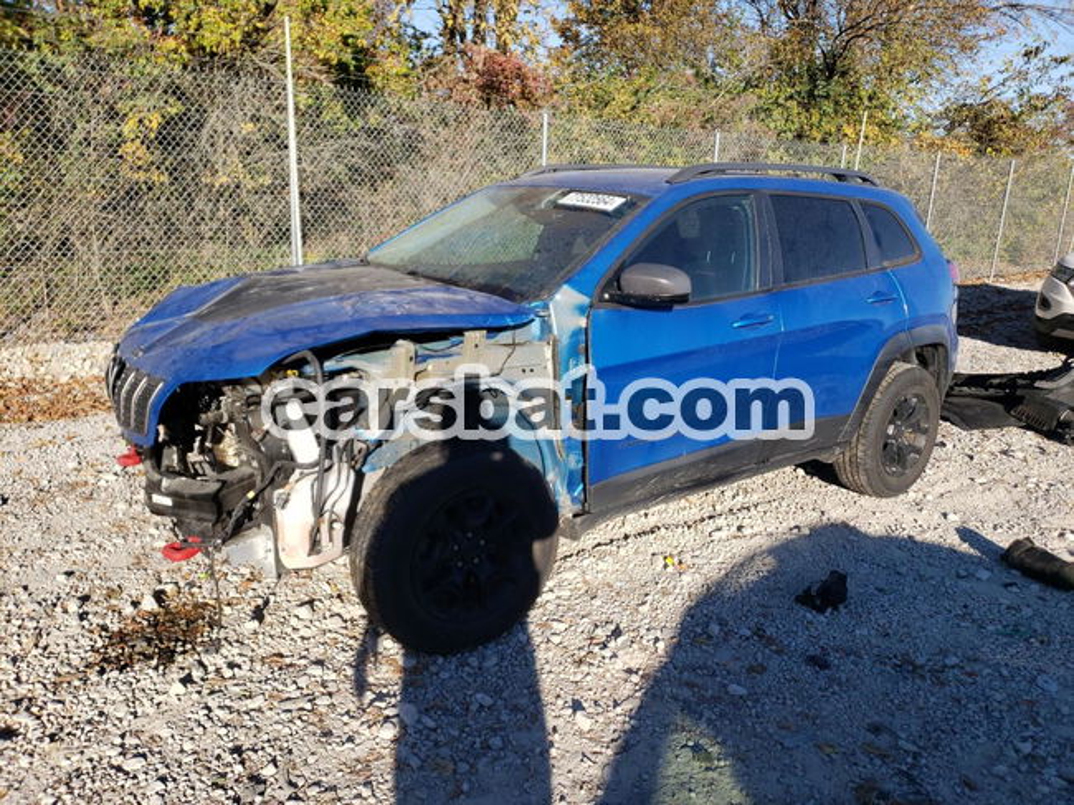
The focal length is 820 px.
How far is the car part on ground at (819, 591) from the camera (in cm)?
365.6
